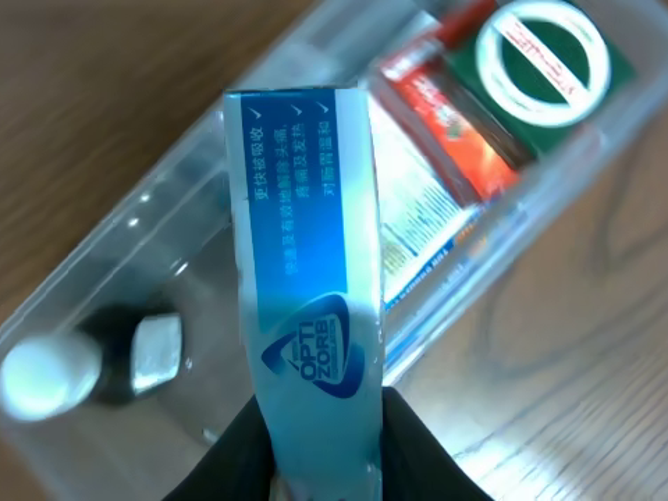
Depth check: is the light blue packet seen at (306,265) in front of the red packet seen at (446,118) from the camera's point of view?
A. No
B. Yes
B. Yes
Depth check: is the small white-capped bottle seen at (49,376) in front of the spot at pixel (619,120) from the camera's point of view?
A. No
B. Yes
B. Yes
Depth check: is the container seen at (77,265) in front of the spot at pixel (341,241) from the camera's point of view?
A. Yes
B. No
B. No
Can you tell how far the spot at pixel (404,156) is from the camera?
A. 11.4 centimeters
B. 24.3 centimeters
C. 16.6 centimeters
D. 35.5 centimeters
B. 24.3 centimeters
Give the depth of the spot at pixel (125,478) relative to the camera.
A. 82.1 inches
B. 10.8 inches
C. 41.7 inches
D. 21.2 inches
B. 10.8 inches
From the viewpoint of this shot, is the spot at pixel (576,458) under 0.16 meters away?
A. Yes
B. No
B. No
